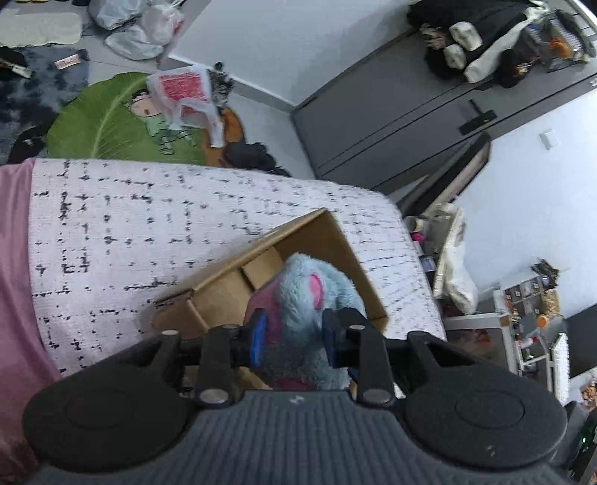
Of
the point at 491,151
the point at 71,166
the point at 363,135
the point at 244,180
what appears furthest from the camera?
the point at 363,135

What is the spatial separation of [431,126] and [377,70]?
461 mm

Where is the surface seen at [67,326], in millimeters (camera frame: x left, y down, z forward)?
(165, 56, 144)

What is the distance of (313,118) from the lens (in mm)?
1544

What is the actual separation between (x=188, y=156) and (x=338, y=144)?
88.3cm

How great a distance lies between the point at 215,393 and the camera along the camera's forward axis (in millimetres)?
61

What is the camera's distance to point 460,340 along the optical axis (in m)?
0.979

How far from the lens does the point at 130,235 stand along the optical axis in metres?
0.210

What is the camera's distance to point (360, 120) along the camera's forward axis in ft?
4.484

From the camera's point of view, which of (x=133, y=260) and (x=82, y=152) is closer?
(x=133, y=260)

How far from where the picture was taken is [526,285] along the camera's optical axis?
815mm

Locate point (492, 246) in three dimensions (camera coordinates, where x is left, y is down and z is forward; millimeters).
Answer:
(-876, -11, 1007)

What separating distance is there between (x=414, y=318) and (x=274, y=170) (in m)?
0.859

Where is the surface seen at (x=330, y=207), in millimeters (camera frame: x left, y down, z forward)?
(-62, -75, 493)

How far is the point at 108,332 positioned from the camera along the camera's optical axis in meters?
0.170

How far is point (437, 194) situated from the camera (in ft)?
2.832

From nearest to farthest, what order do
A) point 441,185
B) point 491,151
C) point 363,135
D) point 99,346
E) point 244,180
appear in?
point 99,346 < point 244,180 < point 441,185 < point 491,151 < point 363,135

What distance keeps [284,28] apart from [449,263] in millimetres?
1209

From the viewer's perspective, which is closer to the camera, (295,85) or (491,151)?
(491,151)

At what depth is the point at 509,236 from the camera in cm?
95.3

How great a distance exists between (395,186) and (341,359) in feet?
4.375

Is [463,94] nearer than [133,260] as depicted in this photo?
No

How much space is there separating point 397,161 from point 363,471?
1.414m
